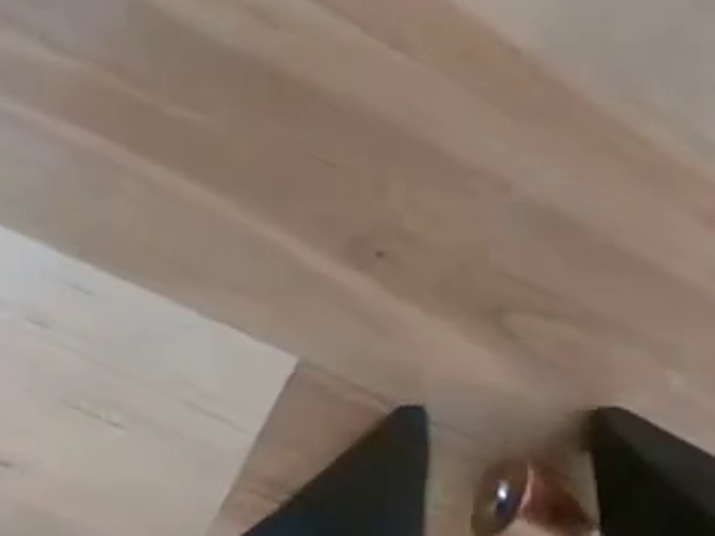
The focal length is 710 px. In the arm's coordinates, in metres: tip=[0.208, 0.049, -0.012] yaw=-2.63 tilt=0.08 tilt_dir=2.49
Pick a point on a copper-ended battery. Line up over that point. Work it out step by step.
Copper-ended battery: pixel (532, 519)
Where the gripper would land: (517, 432)
Error right in the image ≈ 0.003 m
Error up in the image ≈ -0.012 m
Image right, in the arm's axes = (cos(yaw), sin(yaw)) = (cos(-2.63), sin(-2.63)) = (-0.872, -0.490)
Image up, in the arm's axes = (-sin(yaw), cos(yaw)) = (0.490, -0.872)
Move = error right * image right + error up * image up = 0.003 * (-0.872, -0.490) + (-0.012) * (0.490, -0.872) = (-0.008, 0.009) m
Goal = tip + move = (0.208, 0.049) + (-0.008, 0.009) = (0.200, 0.058) m
Length of the move = sqrt((-0.008)^2 + 0.009^2) = 0.012 m
Lined up before moving (within 0.02 m)? 0.012 < 0.02, so yes
